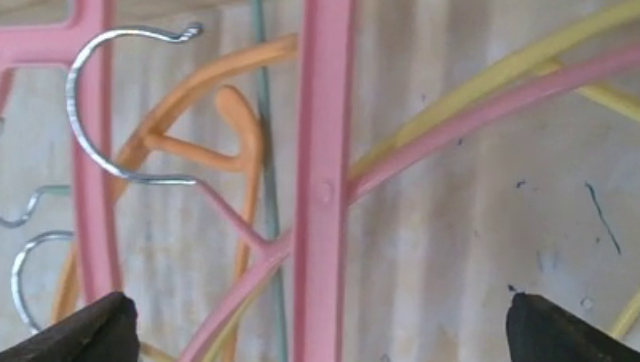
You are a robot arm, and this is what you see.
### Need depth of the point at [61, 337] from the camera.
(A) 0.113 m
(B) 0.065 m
(A) 0.113 m

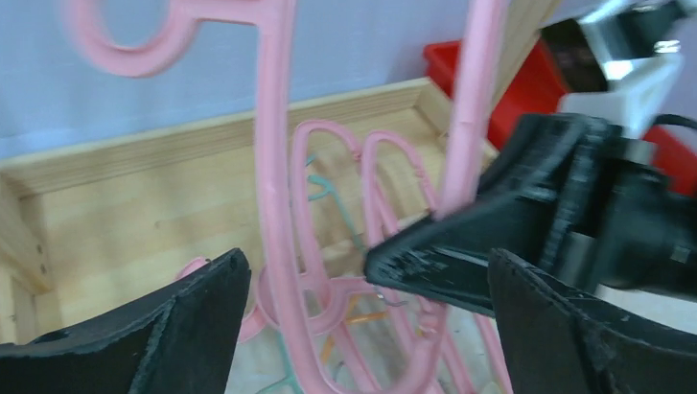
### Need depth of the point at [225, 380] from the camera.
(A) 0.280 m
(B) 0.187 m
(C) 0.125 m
(C) 0.125 m

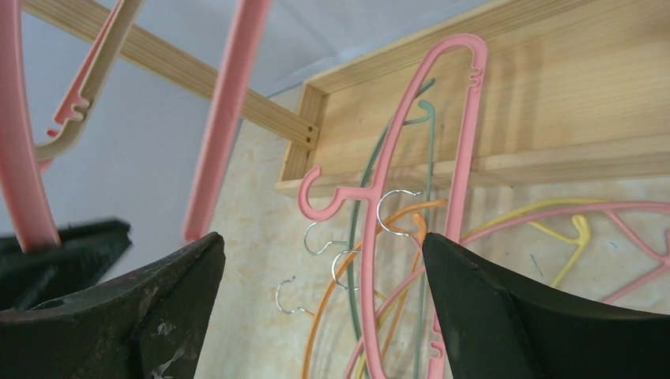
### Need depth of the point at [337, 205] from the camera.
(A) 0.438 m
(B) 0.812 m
(A) 0.438 m

